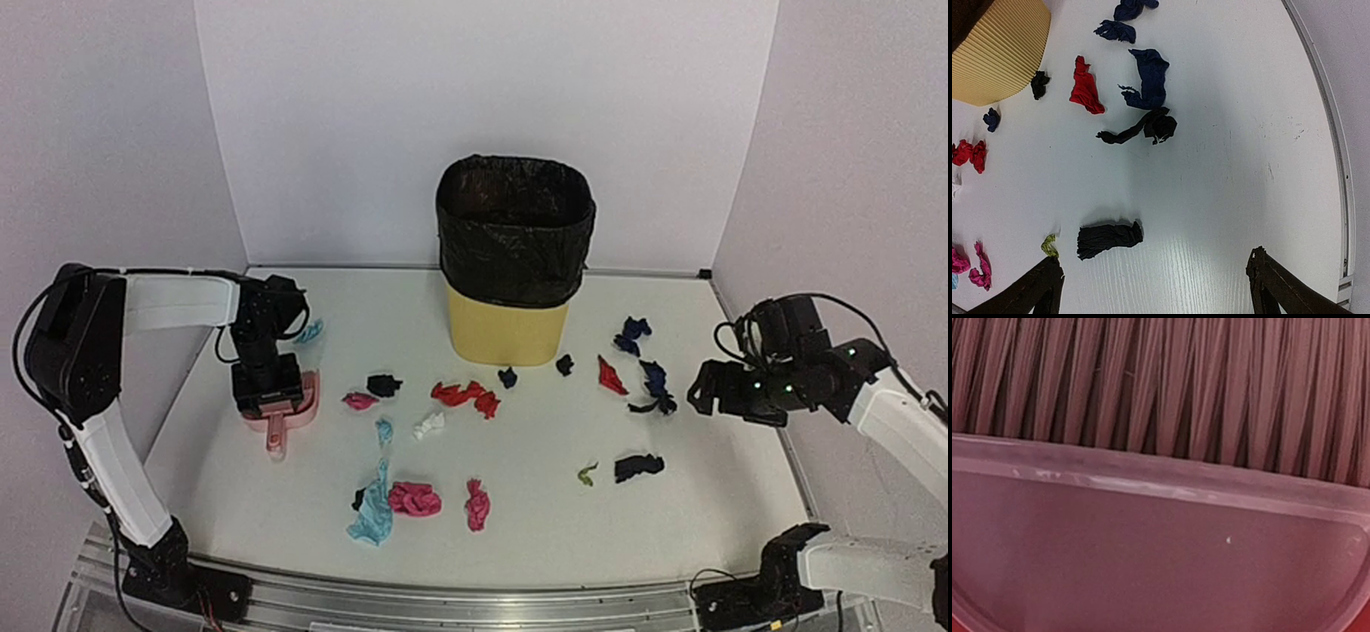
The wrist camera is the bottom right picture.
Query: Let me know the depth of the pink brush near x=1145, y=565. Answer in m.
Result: Approx. 0.093 m
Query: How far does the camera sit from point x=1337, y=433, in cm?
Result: Approx. 10.1 cm
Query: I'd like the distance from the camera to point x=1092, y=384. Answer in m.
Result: Approx. 0.096 m
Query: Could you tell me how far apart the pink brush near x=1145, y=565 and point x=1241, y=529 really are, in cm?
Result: Approx. 2.2 cm
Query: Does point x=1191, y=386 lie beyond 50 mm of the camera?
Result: Yep
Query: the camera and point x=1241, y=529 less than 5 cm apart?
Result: Nope
